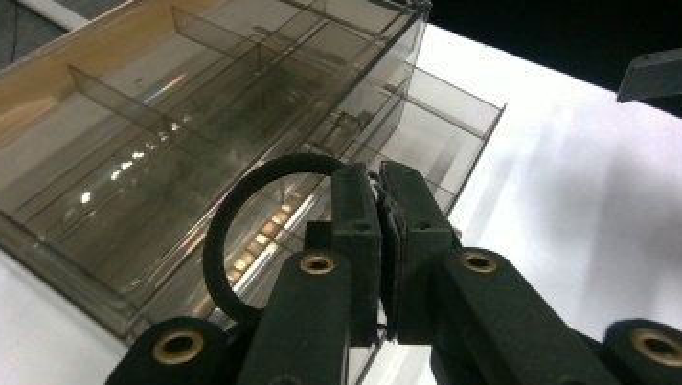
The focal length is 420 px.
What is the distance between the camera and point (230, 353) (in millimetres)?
62

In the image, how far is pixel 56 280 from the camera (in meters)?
0.124

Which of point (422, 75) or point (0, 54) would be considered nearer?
point (422, 75)

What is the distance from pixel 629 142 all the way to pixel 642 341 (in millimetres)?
356

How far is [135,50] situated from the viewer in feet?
0.745

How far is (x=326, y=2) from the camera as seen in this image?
0.271m

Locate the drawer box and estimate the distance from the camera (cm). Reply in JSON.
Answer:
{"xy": [165, 117], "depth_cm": 19.3}

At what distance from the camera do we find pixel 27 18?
54.82 inches

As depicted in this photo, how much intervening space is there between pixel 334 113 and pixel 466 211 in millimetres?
142

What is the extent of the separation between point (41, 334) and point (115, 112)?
0.395 feet

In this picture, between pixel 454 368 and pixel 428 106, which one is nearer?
pixel 454 368

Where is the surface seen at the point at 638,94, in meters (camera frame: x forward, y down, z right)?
(0.230, -0.054, 0.164)

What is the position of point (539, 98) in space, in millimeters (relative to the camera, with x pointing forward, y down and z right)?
(374, -85, 178)

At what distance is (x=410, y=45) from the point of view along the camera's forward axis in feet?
0.831

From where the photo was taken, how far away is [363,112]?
0.228 meters

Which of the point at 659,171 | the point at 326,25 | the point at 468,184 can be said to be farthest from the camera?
the point at 659,171

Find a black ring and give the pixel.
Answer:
(223, 234)

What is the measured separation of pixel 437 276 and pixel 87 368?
204 mm

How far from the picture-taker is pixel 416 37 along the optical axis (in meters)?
0.255
